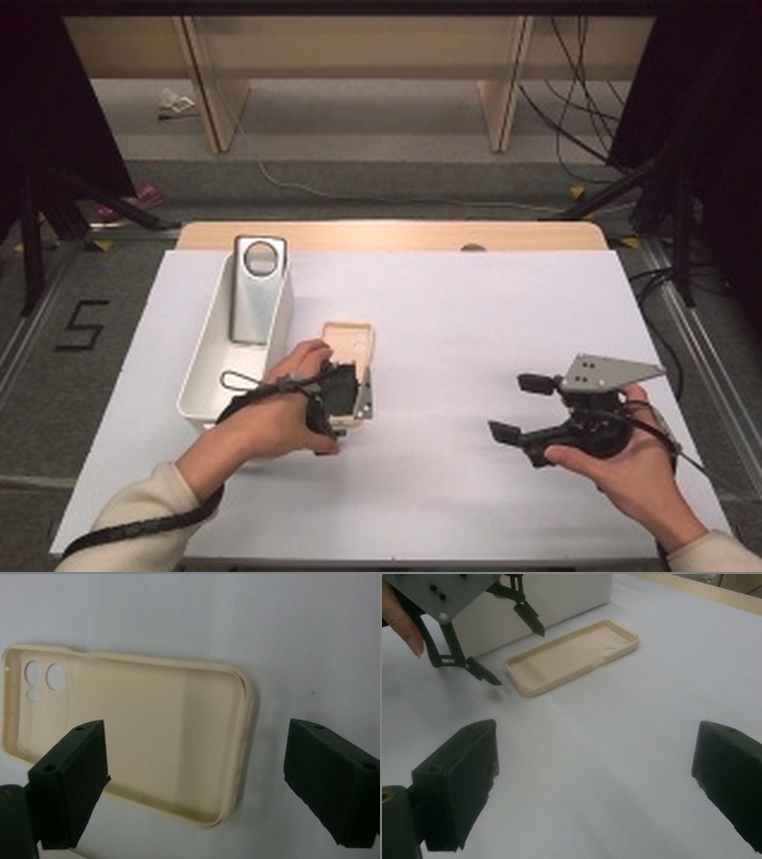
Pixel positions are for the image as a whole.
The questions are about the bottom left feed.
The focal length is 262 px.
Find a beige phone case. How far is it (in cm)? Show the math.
Pixel: (125, 735)
Opposite edges: (116, 795), (130, 655)
Apparent size = √((130 - 116)² + (795 - 655)²) = 141 px
Physical size ≈ 8.7 cm
Depth = focal length · physical size / apparent size = 262 · 8.7 / 141 = 16.2 cm
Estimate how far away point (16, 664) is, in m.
0.194
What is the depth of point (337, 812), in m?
0.070
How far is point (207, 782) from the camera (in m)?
0.140
